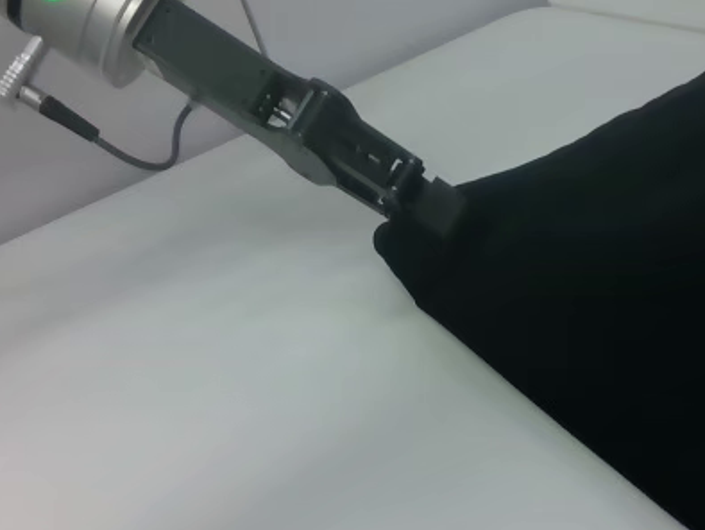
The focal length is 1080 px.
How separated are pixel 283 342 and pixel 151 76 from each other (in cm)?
31.8

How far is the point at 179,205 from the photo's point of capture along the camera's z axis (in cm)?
68.2

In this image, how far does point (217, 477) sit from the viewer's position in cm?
40.5

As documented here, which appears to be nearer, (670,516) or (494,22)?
(670,516)

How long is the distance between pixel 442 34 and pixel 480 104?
6.48 inches

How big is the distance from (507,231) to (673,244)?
0.082 m

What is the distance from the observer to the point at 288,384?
1.466ft

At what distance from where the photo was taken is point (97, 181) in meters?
0.744

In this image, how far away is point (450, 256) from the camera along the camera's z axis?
1.604 feet

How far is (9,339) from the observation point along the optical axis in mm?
583

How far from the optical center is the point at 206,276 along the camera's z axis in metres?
0.571

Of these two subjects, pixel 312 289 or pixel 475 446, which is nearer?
pixel 475 446

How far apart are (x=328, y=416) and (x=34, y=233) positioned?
373mm

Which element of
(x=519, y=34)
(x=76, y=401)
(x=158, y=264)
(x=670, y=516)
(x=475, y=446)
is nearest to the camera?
(x=670, y=516)

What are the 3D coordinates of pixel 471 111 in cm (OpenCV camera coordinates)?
(7.2, -9.3, 65.6)

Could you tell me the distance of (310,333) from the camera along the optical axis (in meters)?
0.480

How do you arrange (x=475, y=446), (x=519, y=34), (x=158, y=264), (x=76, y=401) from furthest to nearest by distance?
(x=519, y=34) → (x=158, y=264) → (x=76, y=401) → (x=475, y=446)

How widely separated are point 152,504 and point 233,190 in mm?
300

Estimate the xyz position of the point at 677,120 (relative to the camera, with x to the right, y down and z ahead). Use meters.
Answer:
(0.161, -0.072, 0.533)

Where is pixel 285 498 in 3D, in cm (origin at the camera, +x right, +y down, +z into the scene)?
(-2.3, 8.2, 37.9)

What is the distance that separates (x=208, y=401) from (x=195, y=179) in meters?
0.282

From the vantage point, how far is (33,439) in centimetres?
48.0
